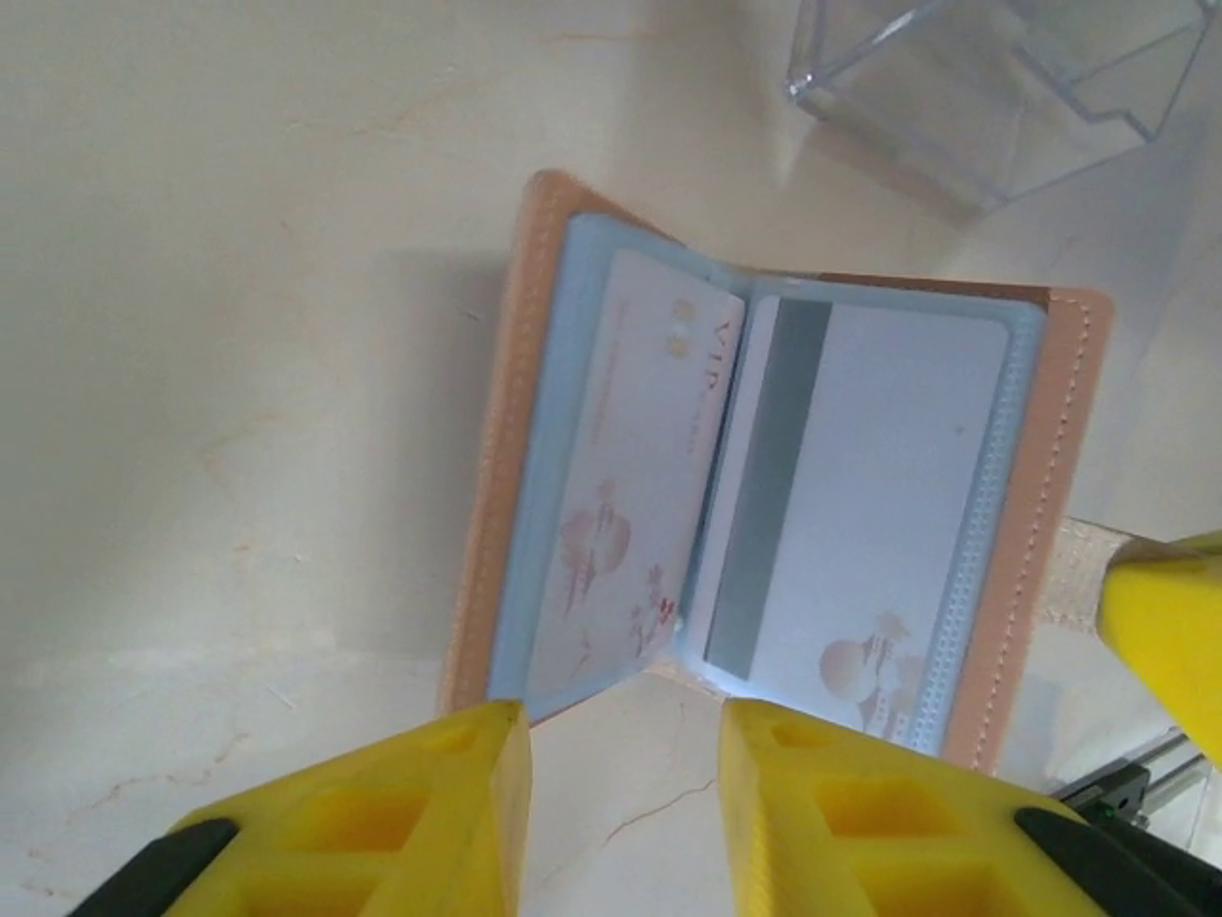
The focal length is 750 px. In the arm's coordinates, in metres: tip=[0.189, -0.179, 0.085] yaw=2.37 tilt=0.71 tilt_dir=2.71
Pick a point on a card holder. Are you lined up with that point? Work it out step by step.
Card holder: at (1054, 333)
Where the gripper would land, going straight down: (464, 622)
Offset right in the image ≈ 0.088 m
Offset up in the image ≈ 0.046 m
Image right, in the arm's axes = (cos(yaw), sin(yaw)) = (cos(2.37), sin(2.37)) = (-0.717, 0.697)
Image up, in the arm's axes = (-sin(yaw), cos(yaw)) = (-0.697, -0.717)
Move = offset right × image right + offset up × image up = 0.088 × (-0.717, 0.697) + 0.046 × (-0.697, -0.717) = (-0.095, 0.028) m
Goal = tip + move = (0.189, -0.179) + (-0.095, 0.028) = (0.094, -0.151) m
Length of the move = √((-0.095)² + 0.028²) = 0.099 m
Lined up (within 0.02 m)? 0.099 ≥ 0.02, so no
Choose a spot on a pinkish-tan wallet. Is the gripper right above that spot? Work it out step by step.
Pinkish-tan wallet: at (875, 698)
Where the gripper would land, going straight down: (464, 622)
Offset right in the image ≈ 0.067 m
Offset up in the image ≈ -0.023 m
Image right, in the arm's axes = (cos(yaw), sin(yaw)) = (cos(2.37), sin(2.37)) = (-0.717, 0.697)
Image up, in the arm's axes = (-sin(yaw), cos(yaw)) = (-0.697, -0.717)
Move = offset right × image right + offset up × image up = 0.067 × (-0.717, 0.697) + (-0.023) × (-0.697, -0.717) = (-0.032, 0.063) m
Goal = tip + move = (0.189, -0.179) + (-0.032, 0.063) = (0.157, -0.116) m
Length of the move = √((-0.032)² + 0.063²) = 0.071 m
Lined up (within 0.02 m)? 0.071 ≥ 0.02, so no
